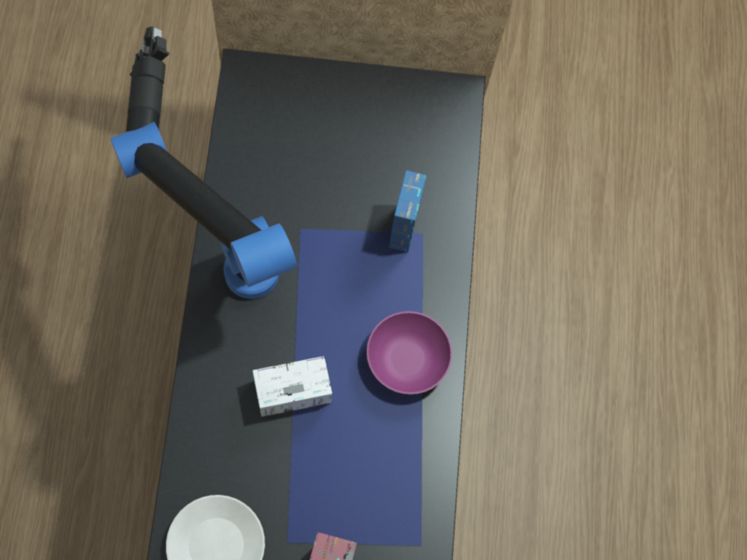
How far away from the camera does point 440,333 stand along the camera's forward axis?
2.156 meters

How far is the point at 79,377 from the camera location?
2.793m

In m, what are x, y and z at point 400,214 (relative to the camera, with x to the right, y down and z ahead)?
(0.046, -0.115, 2.092)

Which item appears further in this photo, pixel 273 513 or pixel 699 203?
pixel 699 203

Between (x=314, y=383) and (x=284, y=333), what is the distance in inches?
5.64

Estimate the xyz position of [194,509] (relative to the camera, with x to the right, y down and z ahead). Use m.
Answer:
(-0.305, 0.391, 2.051)

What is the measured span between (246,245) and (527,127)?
137.6cm

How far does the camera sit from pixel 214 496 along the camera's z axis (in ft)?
6.741

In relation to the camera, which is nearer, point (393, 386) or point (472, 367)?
point (393, 386)

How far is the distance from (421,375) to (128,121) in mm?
691

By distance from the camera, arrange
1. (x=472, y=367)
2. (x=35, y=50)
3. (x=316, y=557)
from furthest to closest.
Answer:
(x=35, y=50) > (x=472, y=367) > (x=316, y=557)

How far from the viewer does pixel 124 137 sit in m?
2.099

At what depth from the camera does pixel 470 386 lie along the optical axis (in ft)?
9.297

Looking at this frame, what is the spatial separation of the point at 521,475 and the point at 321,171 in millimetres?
927

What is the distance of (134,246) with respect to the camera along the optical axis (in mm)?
2904

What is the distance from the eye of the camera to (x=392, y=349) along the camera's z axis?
2.174 meters

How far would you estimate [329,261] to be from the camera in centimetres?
222.7
